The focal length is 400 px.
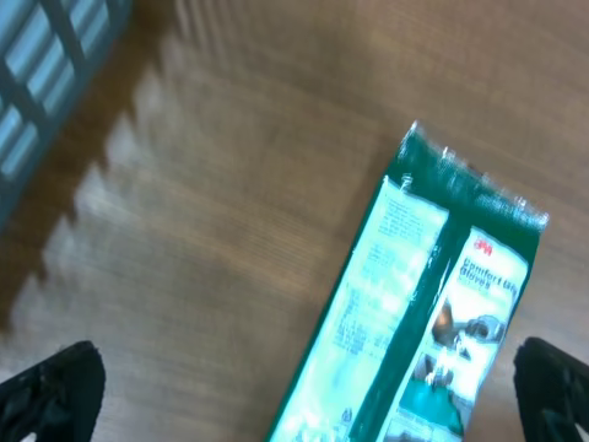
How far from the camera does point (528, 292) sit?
0.299 m

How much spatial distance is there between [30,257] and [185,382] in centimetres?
11.9

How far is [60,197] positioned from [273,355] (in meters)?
0.164

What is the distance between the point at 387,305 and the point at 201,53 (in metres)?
0.211

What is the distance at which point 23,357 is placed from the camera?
23.3cm

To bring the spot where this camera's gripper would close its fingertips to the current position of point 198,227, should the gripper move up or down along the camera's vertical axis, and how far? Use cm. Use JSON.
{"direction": "up", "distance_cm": 3.0}

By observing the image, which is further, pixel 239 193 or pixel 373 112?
pixel 373 112

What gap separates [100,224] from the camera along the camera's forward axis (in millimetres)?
248

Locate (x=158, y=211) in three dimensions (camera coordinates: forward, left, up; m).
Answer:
(0.256, 0.086, 0.006)

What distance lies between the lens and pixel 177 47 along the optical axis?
0.270 meters

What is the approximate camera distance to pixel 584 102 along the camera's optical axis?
0.332 m

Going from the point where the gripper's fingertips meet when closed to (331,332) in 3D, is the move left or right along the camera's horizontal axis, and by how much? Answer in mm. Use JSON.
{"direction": "right", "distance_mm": 21}

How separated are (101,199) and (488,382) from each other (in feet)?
0.970

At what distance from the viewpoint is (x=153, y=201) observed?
0.256m

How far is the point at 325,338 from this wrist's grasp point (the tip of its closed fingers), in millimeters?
159

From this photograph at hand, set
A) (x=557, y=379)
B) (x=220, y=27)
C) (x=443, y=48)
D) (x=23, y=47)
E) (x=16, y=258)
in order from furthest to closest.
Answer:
(x=443, y=48) > (x=220, y=27) > (x=16, y=258) > (x=23, y=47) > (x=557, y=379)

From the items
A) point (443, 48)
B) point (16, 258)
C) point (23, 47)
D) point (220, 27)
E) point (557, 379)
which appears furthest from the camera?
point (443, 48)

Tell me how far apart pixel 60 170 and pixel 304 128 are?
0.516 ft

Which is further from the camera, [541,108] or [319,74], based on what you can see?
[541,108]

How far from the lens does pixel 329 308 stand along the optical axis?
25.3 cm

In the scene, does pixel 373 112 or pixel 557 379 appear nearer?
pixel 557 379

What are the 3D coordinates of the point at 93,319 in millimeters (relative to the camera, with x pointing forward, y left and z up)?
(242, 120, -59)

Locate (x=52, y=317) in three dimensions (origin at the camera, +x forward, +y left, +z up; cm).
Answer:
(23.8, 14.2, -5.7)

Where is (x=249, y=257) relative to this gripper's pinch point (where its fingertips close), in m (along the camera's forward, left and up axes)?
(0.167, 0.032, 0.010)

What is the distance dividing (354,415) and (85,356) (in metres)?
0.207

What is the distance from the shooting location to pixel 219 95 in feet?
0.890

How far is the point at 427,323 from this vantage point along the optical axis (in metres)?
0.268
